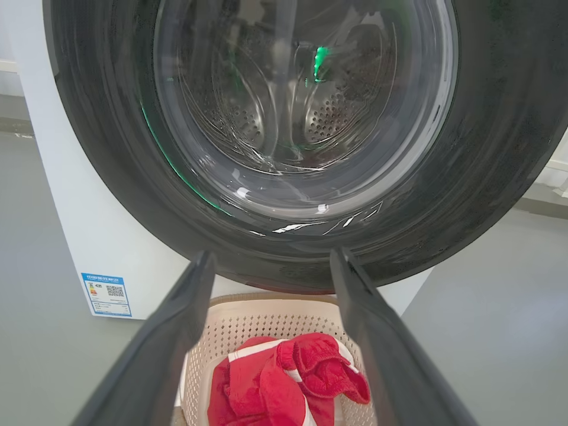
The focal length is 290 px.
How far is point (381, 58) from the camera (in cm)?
31.2
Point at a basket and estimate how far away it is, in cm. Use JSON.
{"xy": [247, 315], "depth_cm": 46.5}
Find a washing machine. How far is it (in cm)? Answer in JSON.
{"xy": [270, 131], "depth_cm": 36.6}
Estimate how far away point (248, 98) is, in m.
0.344
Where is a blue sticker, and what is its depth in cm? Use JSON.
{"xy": [105, 287], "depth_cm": 45.1}
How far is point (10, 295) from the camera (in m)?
0.503
